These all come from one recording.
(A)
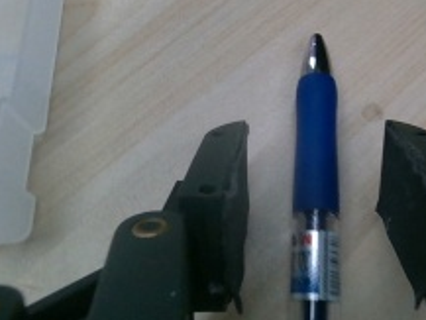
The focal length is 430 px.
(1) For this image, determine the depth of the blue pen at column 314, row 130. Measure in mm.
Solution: 111
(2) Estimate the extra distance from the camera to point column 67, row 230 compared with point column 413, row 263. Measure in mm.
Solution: 40
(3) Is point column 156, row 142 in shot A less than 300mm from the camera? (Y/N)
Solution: Y
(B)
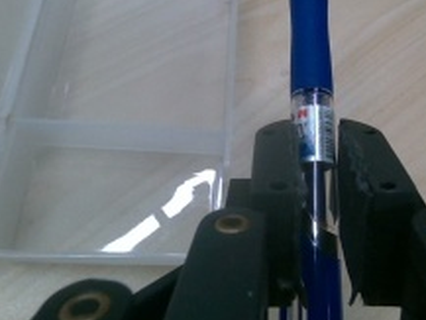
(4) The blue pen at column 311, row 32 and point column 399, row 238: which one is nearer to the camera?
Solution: point column 399, row 238
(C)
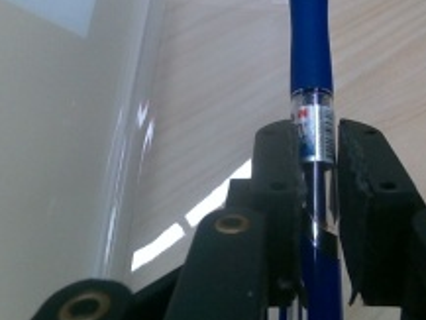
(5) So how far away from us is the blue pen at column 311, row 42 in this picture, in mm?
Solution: 109
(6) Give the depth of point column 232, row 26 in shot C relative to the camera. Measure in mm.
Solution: 206
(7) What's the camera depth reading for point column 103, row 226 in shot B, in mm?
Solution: 156
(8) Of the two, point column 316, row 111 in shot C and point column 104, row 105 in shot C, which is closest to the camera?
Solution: point column 316, row 111 in shot C
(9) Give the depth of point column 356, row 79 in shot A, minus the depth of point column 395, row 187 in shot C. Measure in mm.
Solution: 52
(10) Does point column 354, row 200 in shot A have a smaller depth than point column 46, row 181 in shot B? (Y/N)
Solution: Y
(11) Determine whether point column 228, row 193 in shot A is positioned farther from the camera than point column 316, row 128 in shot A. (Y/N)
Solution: N
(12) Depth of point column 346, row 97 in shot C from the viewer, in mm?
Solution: 193
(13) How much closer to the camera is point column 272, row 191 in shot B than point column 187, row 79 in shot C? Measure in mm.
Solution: 118
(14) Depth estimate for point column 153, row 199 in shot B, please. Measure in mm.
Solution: 160
